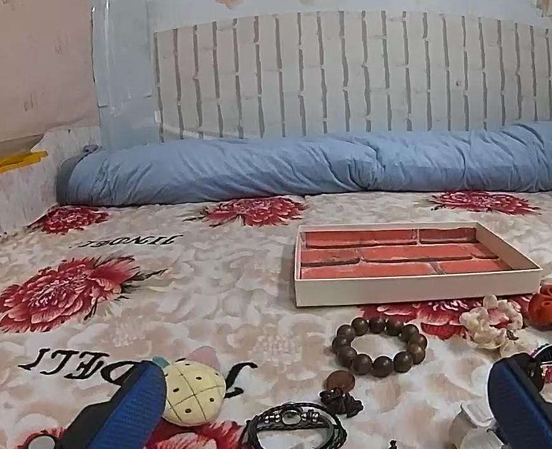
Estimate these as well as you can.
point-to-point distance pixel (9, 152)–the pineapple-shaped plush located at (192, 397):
102.1 centimetres
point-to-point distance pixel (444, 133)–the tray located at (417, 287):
89.4 centimetres
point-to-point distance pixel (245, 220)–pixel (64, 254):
41.2 centimetres
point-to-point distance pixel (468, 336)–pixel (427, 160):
76.7 centimetres
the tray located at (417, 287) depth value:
44.4 centimetres
